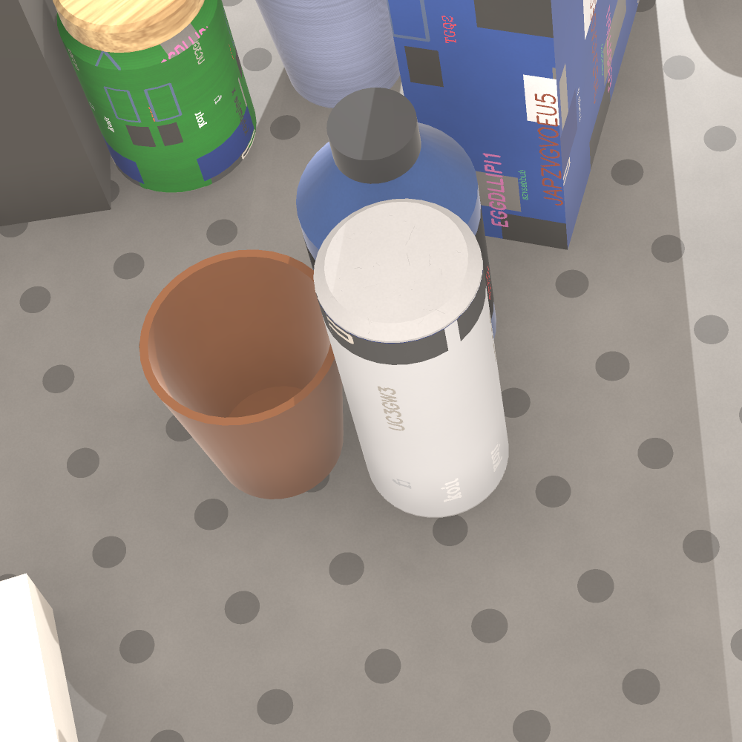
1. Which is the more faraway one, the can at pixel x=415, y=353 or the cup at pixel x=248, y=364? Tell me briefly.
Looks like the cup.
2. Judging from the image, how far is the can at pixel x=415, y=353 from pixel x=394, y=186? Tell me briefly.
approx 71 mm
3. depth from camera for pixel x=527, y=665
Answer in a sentence.
I'd estimate 631 mm.
4. need distance the cup at pixel x=248, y=364 to pixel x=168, y=423
Tell me briefly.
Best guess: 42 mm.
5. depth of pixel x=478, y=385
Answer in a sentence.
Its depth is about 595 mm.
